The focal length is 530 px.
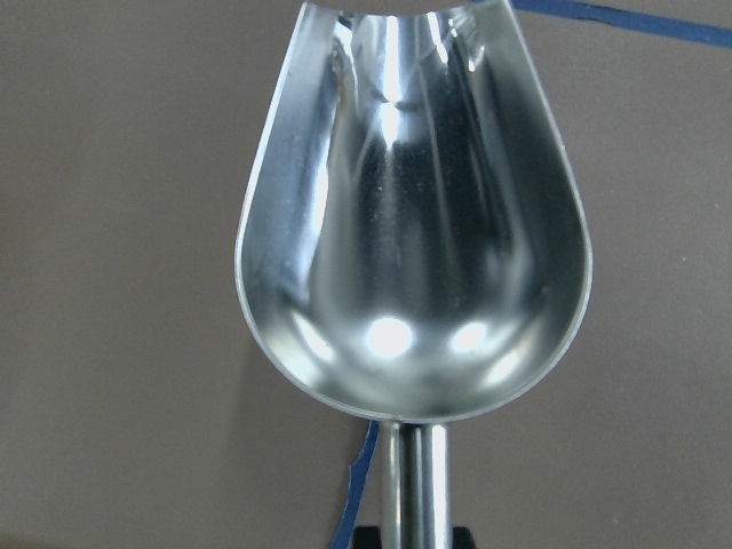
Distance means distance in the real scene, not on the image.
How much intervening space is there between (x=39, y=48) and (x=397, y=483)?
332 millimetres

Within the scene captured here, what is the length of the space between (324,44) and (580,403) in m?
0.20

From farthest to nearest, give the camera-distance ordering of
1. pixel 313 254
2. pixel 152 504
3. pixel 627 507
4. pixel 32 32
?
pixel 32 32 → pixel 152 504 → pixel 627 507 → pixel 313 254

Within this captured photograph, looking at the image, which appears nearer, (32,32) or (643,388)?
(643,388)

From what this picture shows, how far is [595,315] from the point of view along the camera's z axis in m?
0.26

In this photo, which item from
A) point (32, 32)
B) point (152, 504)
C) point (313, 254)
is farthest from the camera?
point (32, 32)

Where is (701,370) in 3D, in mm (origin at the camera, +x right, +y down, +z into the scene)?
(160, 46, 252)

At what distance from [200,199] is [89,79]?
0.10m

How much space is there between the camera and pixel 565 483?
0.25m

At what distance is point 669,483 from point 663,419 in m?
0.03

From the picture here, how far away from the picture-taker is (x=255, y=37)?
0.976 feet

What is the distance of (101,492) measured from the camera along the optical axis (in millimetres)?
278

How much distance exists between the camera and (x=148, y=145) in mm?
297

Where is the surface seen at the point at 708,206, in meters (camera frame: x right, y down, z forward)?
(0.168, -0.033, 0.260)

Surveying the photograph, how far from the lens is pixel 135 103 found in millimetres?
301

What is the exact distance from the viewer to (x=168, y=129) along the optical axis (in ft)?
0.97

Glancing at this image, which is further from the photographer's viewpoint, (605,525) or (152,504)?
(152,504)

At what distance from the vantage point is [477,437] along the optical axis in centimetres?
25.9

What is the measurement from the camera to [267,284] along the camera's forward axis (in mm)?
168

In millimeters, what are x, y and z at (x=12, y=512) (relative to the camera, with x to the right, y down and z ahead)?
(-191, 129, 283)

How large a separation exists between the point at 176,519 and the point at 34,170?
21.0cm

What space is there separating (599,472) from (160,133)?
28.9cm
